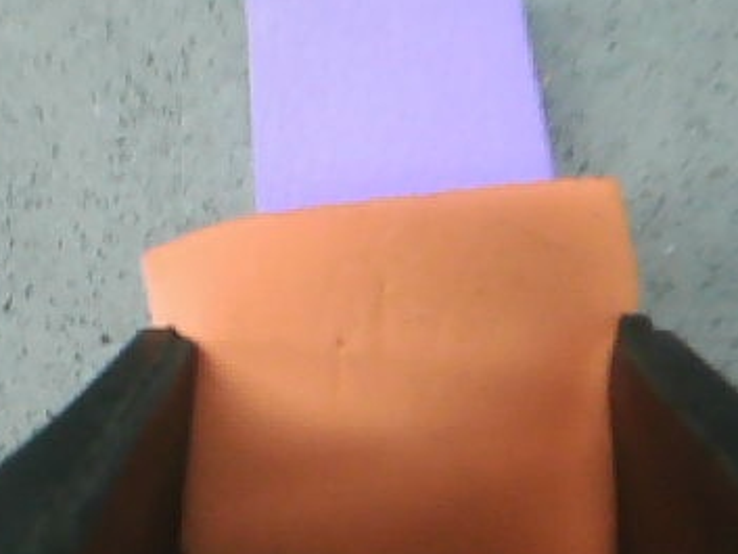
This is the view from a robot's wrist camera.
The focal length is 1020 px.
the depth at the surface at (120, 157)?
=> 28 centimetres
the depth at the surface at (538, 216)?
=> 12 centimetres
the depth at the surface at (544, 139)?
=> 20 centimetres
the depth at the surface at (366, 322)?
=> 12 centimetres
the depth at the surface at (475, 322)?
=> 12 centimetres
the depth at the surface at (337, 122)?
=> 21 centimetres
